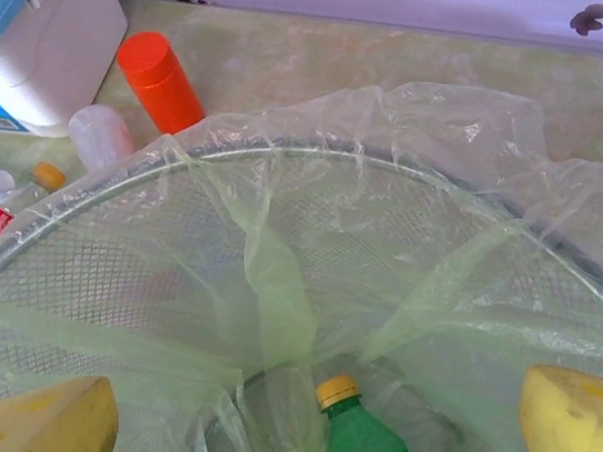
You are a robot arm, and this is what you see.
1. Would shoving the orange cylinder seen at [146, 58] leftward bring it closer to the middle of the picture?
no
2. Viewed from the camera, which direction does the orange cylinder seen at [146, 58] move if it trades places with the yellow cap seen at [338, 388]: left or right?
right
